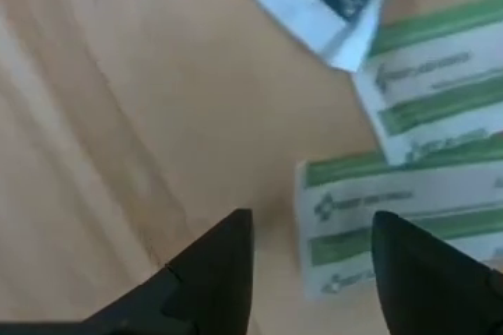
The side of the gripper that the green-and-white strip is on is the right.
